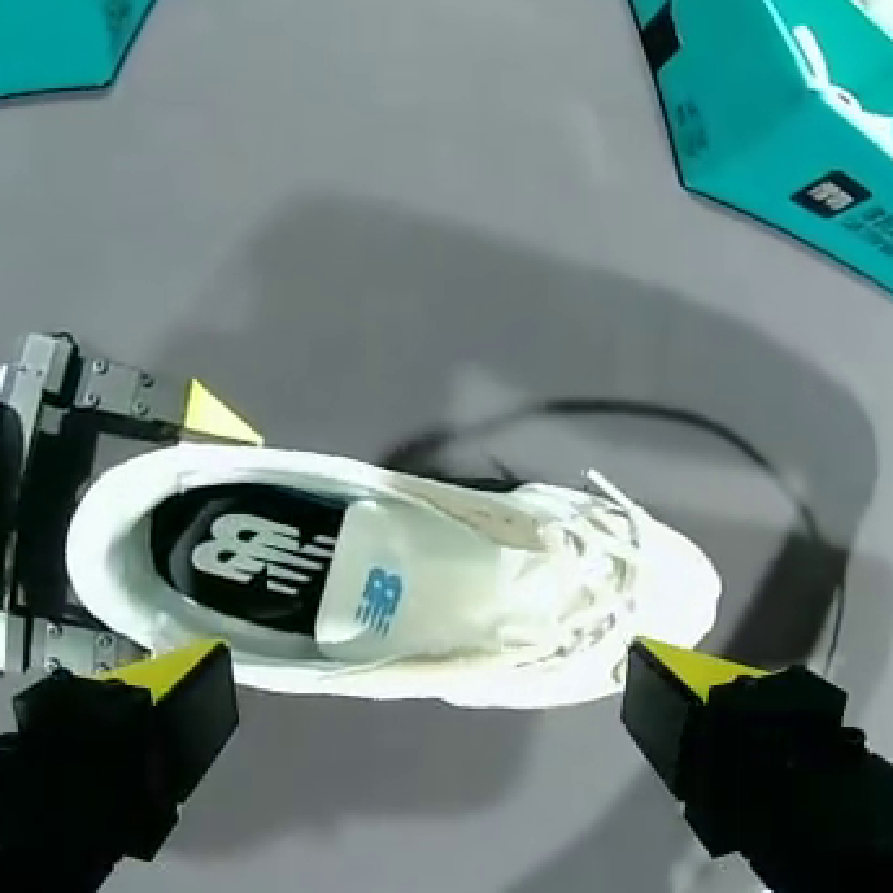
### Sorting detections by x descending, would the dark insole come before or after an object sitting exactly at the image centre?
after

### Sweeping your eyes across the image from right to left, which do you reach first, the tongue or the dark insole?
the tongue

